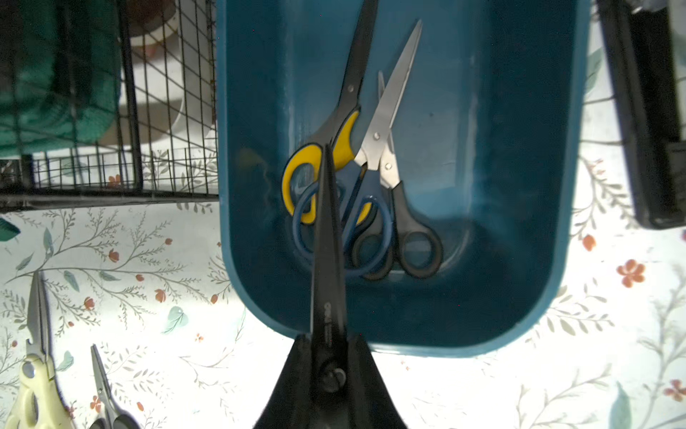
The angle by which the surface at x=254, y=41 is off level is 83°.
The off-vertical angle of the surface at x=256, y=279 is 9°.
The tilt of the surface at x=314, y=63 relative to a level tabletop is 1°.
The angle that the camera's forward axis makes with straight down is 8°.
